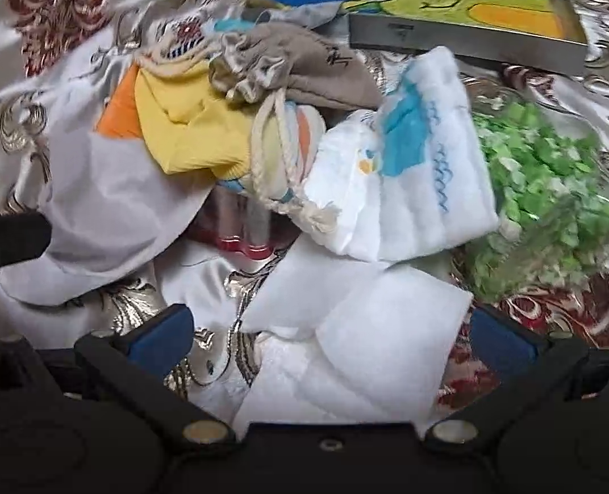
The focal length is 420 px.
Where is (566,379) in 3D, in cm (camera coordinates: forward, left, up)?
(6.8, -4.9, -2.7)

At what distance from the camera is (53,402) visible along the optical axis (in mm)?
59

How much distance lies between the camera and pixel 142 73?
0.877 ft

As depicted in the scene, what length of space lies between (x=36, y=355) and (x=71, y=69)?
39.2 centimetres

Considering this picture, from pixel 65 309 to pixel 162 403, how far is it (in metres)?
0.188

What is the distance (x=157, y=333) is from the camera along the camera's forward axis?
0.106 meters

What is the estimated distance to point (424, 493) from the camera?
1.84 inches

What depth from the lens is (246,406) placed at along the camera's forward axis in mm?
201

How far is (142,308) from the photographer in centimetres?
23.5

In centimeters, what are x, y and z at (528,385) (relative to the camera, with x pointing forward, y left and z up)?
(6.6, -4.0, -2.6)

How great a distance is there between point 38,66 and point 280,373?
418mm

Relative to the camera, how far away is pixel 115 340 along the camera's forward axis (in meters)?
0.093

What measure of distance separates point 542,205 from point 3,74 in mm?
497

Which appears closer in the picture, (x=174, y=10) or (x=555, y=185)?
(x=555, y=185)

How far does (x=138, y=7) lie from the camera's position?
0.423 meters

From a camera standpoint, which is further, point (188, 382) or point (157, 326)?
point (188, 382)

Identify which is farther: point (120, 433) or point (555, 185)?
point (555, 185)
